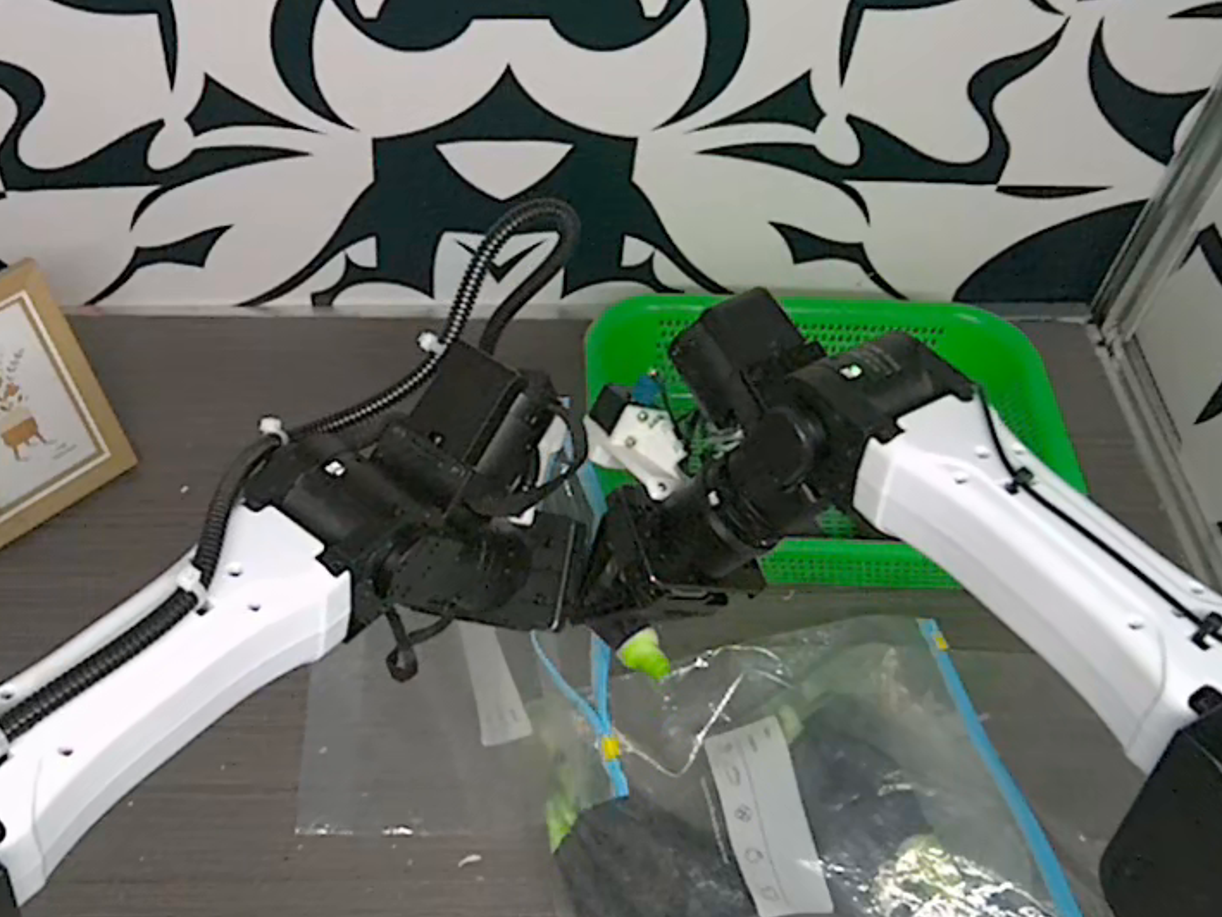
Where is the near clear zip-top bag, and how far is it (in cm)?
(809, 817), 84.6 cm
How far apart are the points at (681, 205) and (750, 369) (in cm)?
52.4
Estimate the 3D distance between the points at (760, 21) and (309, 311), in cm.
48.7
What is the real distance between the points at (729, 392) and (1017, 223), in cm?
65.1
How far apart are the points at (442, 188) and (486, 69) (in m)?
0.127
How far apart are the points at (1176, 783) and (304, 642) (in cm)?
33.7
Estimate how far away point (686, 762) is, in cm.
92.1
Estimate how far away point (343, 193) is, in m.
1.167
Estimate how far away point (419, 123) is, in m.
1.115
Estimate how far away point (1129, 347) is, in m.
1.270
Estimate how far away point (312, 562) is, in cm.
54.1
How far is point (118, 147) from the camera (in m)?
1.126
